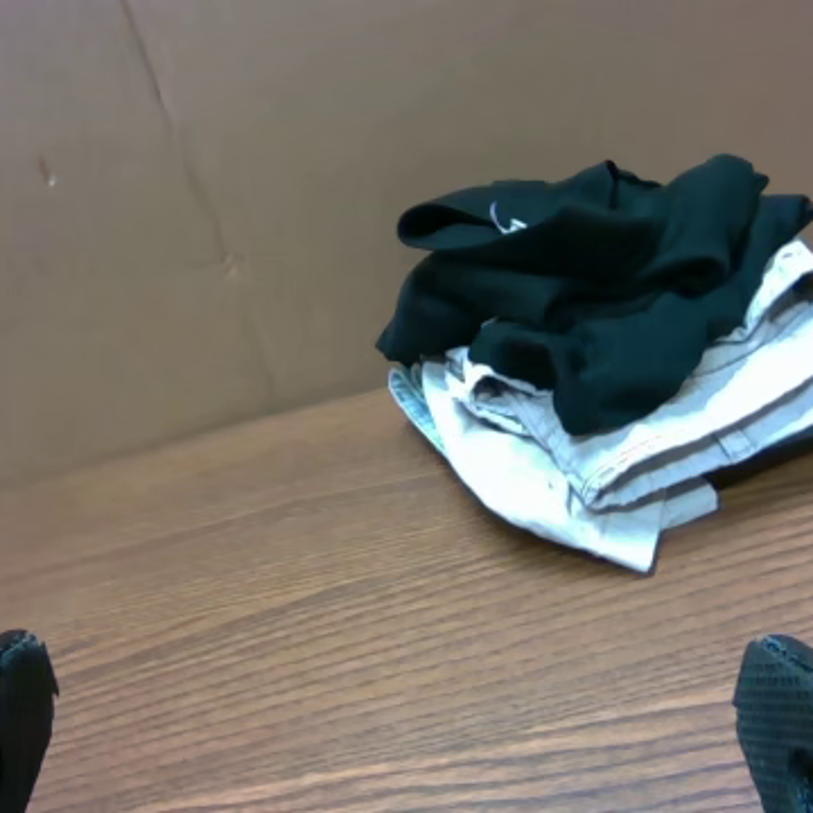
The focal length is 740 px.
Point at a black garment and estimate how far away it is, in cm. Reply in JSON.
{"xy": [613, 285], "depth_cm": 39.0}
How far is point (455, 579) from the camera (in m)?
0.391
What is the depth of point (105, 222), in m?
0.566
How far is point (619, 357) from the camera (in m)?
0.345
